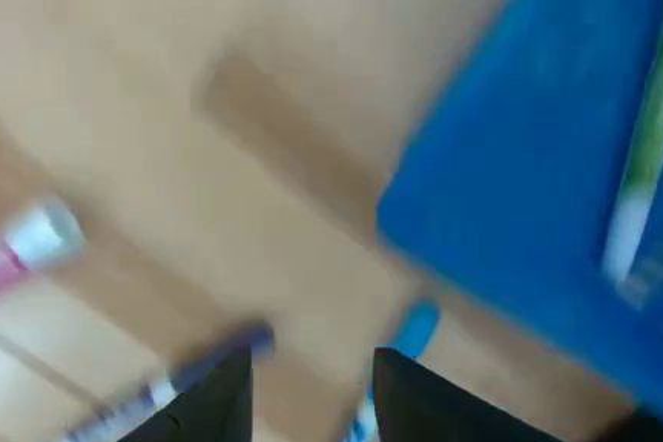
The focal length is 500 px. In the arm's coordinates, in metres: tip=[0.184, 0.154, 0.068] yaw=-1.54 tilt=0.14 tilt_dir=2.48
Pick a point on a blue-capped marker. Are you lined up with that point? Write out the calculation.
Blue-capped marker: at (364, 421)
Spot straight below the gripper: (314, 229)
Gap right in the image ≈ 0.026 m
Gap up in the image ≈ -0.086 m
Image right, in the arm's axes = (cos(yaw), sin(yaw)) = (cos(-1.54), sin(-1.54)) = (0.031, -1.000)
Image up, in the arm's axes = (-sin(yaw), cos(yaw)) = (1.000, 0.031)
Move = gap right × image right + gap up × image up = 0.026 × (0.031, -1.000) + (-0.086) × (1.000, 0.031) = (-0.085, -0.029) m
New position = tip + move = (0.184, 0.154) + (-0.085, -0.029) = (0.099, 0.125) m
Distance to move = √((-0.085)² + (-0.029)²) = 0.090 m
Lined up (within 0.02 m)? 0.090 ≥ 0.02, so no
